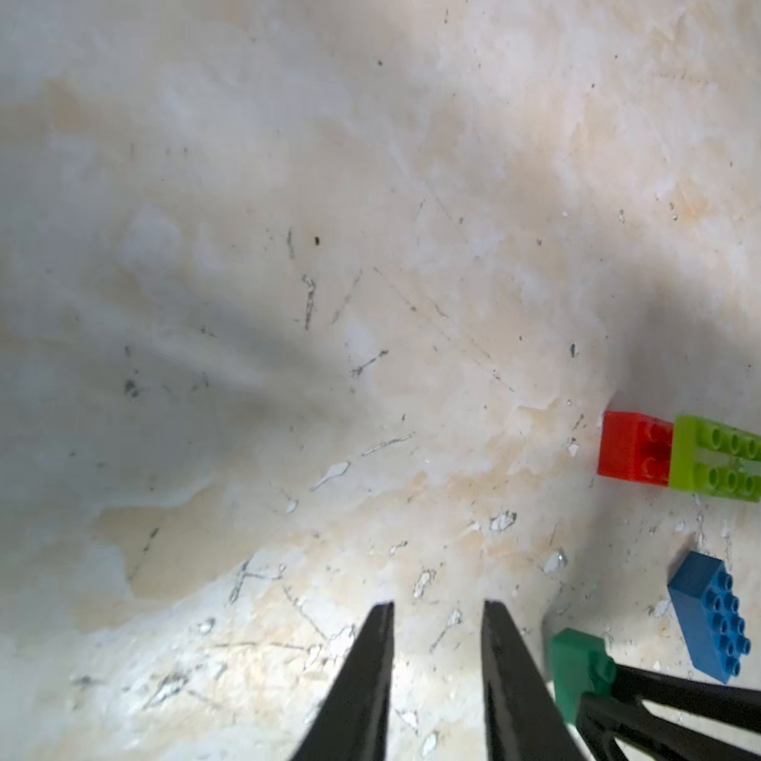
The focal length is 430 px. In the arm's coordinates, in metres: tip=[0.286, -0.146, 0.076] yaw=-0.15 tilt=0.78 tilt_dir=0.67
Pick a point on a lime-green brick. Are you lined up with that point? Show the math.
Lime-green brick: at (720, 455)
Going straight down, the gripper lands at: (445, 623)
Error right in the picture ≈ 0.161 m
Error up in the picture ≈ 0.025 m
Picture right, in the arm's axes = (cos(yaw), sin(yaw)) = (cos(-0.15), sin(-0.15)) = (0.989, -0.149)
Picture up, in the arm's axes = (-sin(yaw), cos(yaw)) = (0.149, 0.989)
Move = error right × picture right + error up × picture up = 0.161 × (0.989, -0.149) + 0.025 × (0.149, 0.989) = (0.163, 0.001) m
Target = tip + move = (0.286, -0.146) + (0.163, 0.001) = (0.449, -0.145) m
Length of the move = √(0.163² + 0.001²) = 0.163 m
Lined up (within 0.02 m)? 0.163 ≥ 0.02, so no
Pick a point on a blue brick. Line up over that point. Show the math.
Blue brick: at (699, 588)
Going straight down, the gripper lands at: (445, 623)
Error right in the picture ≈ 0.206 m
Error up in the picture ≈ -0.051 m (measured parallel to the ground, though from here the point appears above the landing spot)
Picture right, in the arm's axes = (cos(yaw), sin(yaw)) = (cos(-0.15), sin(-0.15)) = (0.989, -0.149)
Picture up, in the arm's axes = (-sin(yaw), cos(yaw)) = (0.149, 0.989)
Move = error right × picture right + error up × picture up = 0.206 × (0.989, -0.149) + (-0.051) × (0.149, 0.989) = (0.196, -0.081) m
Target = tip + move = (0.286, -0.146) + (0.196, -0.081) = (0.482, -0.227) m
Length of the move = √(0.196² + (-0.081)²) = 0.212 m
Already lined up (within 0.02 m)? 0.212 ≥ 0.02, so no
